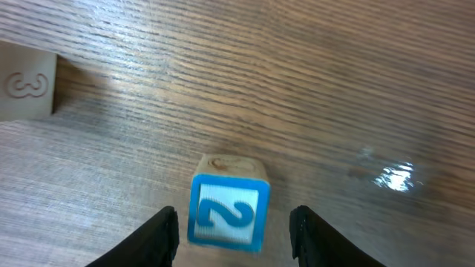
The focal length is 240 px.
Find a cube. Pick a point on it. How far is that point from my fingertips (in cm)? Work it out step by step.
Where the fingertips would meet: at (235, 219), depth ≈ 9.5 cm
Cube: at (230, 185), depth ≈ 8.8 cm
Forward = object depth - fingertip depth = 8.8 - 9.5 = -0.7 cm
Right of the fingertips ≈ -0.2 cm
Down from the fingertips ≈ -1.5 cm
Straight-line distance = sqrt(forward^2 + right^2 + down^2) = sqrt((-0.7)^2 + (-0.2)^2 + (-1.5)^2) = 1.7 cm
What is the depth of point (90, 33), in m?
0.111
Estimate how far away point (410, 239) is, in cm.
12.7
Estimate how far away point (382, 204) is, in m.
0.123
